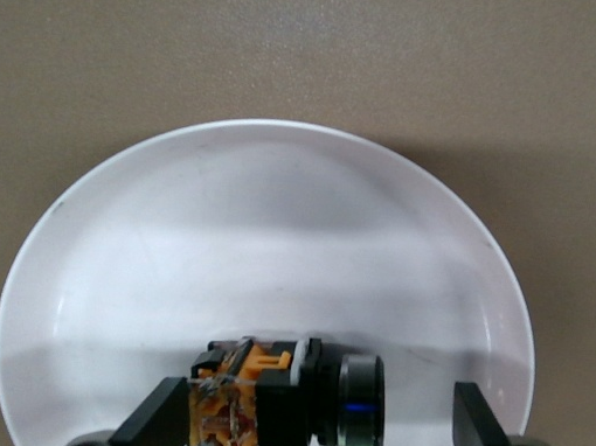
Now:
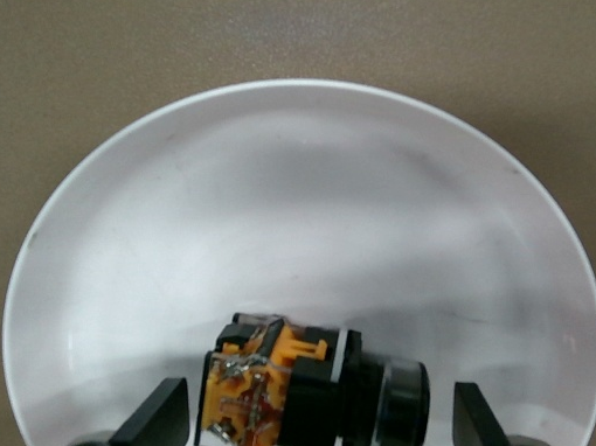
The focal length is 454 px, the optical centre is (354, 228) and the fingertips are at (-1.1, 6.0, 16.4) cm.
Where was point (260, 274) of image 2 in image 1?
[251, 282]
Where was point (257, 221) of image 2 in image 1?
[259, 234]
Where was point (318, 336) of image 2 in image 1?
[283, 349]
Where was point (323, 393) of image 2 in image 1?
[291, 392]
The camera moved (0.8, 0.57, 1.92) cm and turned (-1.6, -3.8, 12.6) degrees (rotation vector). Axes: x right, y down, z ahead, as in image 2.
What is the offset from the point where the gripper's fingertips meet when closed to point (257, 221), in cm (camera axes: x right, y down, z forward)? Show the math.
Same point in image 1: (259, 234)
Lens distortion: small
With the camera's turn undone = (259, 234) rotated by (1.6, 3.8, -12.6) degrees = (292, 238)
Shift in x = 292 - 257 = 35 px
Pixels from centre = 292 - 354 = -62 px
Depth = (focal length * move right - pixels from centre * move ahead) / shift = (454 * 0.8 - (-62) * 1.92) / 35 = (363.2 - (-119.04)) / 35 = 482.24 / 35 = 13.8 cm
Right of the camera = (x - centre x) * depth / focal length = (257 - 354) * 13.8 / 454 = -2.9 cm
Down from the camera = (y - centre y) * depth / focal length = (221 - 228) * 13.8 / 454 = -0.2 cm
From the fingertips = (right, down, depth) - fingertips = (-2.9, -0.2, 13.8) - (-1.1, 6.0, 16.4) = (-1.8, -6.2, -2.6) cm
Between the fingers? no
